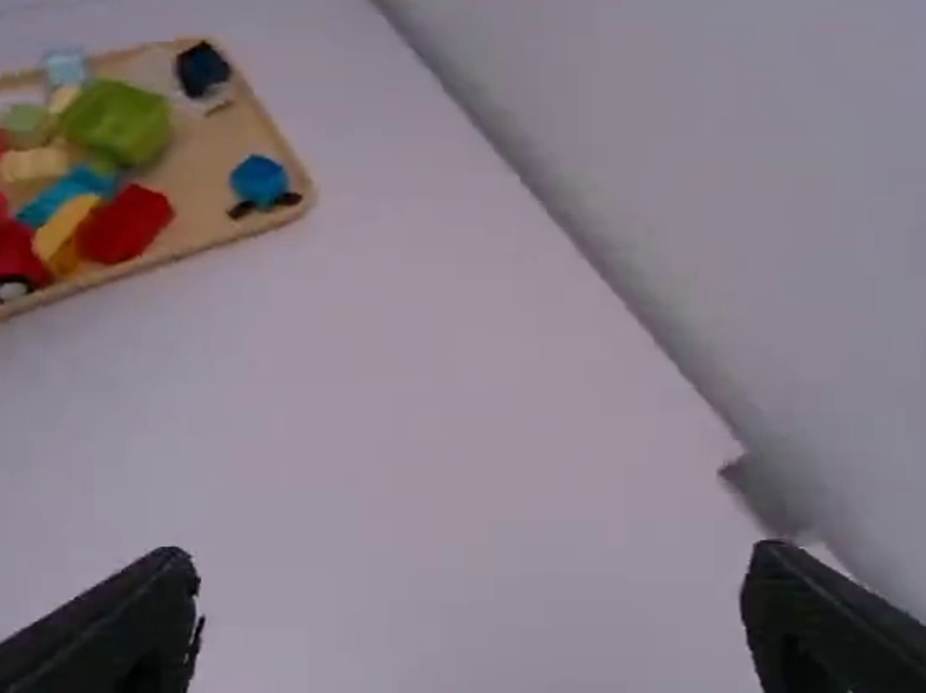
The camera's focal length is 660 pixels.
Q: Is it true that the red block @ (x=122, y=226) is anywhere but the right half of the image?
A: yes
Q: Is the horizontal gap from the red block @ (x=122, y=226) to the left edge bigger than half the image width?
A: no
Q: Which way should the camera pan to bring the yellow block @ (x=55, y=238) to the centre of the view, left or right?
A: left
